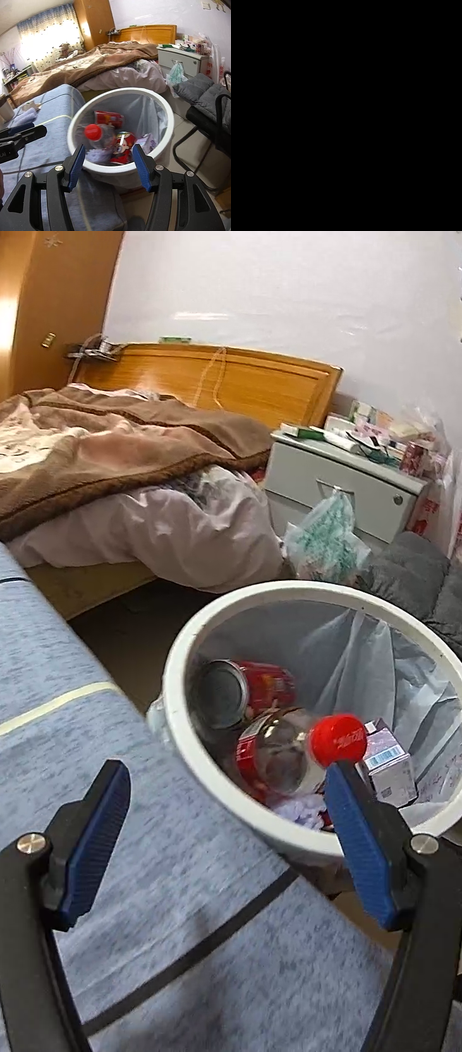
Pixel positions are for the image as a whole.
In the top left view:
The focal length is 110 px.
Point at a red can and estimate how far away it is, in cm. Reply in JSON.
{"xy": [108, 118], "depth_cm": 30.1}
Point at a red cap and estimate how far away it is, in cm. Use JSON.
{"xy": [93, 132], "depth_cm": 20.1}
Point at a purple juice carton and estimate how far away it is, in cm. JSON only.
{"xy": [147, 142], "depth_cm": 23.9}
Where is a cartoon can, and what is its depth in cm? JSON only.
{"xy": [123, 147], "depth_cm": 25.5}
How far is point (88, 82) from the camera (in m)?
0.68
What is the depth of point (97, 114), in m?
0.29
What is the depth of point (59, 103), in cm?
36.6
